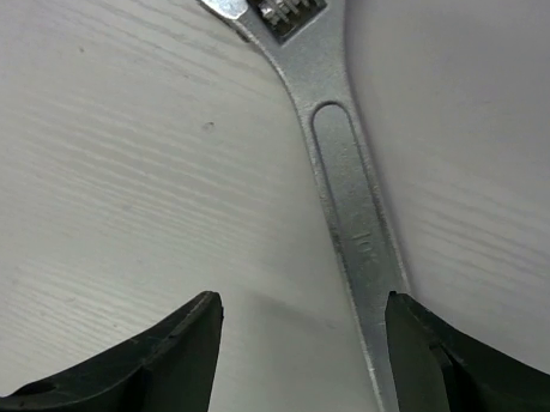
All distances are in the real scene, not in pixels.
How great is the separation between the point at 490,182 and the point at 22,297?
0.595 ft

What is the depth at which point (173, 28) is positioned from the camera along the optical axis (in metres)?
0.170

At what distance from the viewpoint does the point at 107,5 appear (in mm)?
172

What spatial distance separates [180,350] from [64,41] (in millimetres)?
128

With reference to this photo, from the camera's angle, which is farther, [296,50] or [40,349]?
[40,349]

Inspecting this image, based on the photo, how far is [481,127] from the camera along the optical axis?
160 mm

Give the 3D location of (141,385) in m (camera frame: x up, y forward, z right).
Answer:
(-0.031, 0.081, -0.023)

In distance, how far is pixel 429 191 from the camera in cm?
16.5

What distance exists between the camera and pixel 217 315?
0.148m

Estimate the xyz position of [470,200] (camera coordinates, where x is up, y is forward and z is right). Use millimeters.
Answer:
(2, 163, 69)

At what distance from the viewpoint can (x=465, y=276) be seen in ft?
0.545

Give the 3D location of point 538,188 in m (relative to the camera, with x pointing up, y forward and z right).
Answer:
(0.006, 0.160, 0.092)

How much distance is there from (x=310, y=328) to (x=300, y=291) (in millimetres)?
15

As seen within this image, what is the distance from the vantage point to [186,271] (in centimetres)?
17.9

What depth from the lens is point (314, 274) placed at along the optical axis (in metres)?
0.173

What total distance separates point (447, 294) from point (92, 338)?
0.138m

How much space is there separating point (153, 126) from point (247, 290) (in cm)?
6.9

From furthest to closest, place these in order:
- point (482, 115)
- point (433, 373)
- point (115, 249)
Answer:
point (115, 249), point (482, 115), point (433, 373)

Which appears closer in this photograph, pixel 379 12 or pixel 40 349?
pixel 379 12

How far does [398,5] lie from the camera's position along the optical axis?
160mm

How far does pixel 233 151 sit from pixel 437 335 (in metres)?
0.101

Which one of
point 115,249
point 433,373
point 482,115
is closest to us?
point 433,373

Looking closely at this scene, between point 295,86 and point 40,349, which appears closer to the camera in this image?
point 295,86
